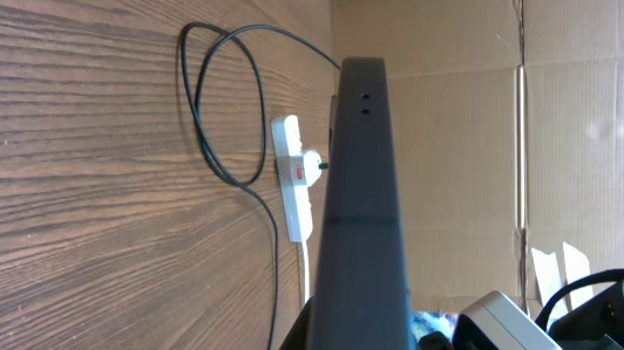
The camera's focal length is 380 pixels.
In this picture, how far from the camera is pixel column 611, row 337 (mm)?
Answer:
199 mm
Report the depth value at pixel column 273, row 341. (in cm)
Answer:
56.5 cm
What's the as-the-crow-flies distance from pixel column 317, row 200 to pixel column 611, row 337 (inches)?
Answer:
24.1 in
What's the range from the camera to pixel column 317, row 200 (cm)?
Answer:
79.1 cm
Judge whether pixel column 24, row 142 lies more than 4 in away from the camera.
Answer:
yes
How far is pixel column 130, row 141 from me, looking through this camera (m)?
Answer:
0.318 m
